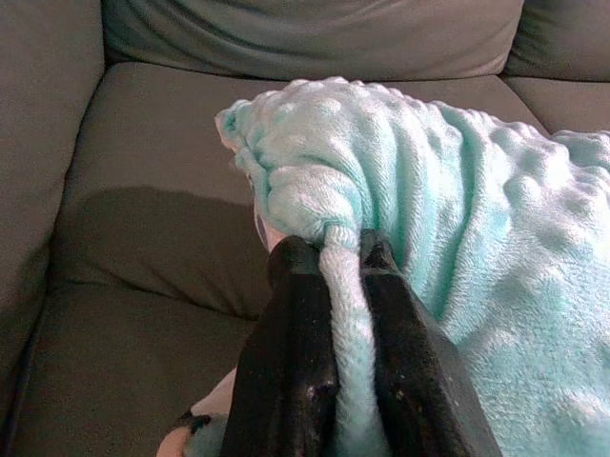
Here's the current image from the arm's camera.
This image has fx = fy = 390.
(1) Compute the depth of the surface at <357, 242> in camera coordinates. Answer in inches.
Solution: 3.6in.
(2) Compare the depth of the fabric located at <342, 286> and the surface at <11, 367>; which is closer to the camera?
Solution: The fabric located at <342, 286>.
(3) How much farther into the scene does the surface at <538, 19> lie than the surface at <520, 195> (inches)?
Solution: 15.6in.
